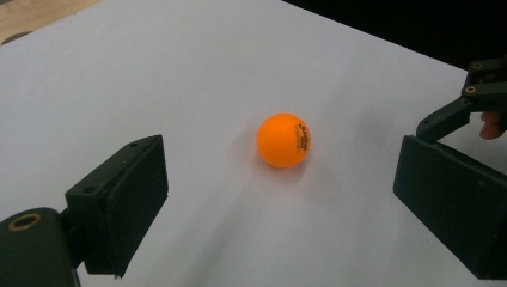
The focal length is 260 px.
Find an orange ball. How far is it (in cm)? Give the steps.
Pixel: (285, 140)
Endpoints: (283, 113), (283, 168)
Apparent span = 168 − 113 = 55 px
True span ≈ 3.9 cm
Distance = focal length × true span / apparent span = 260 × 3.9 / 55 = 18.4 cm
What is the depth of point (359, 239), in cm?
17.7
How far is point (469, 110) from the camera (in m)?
0.174
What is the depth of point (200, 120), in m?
0.219
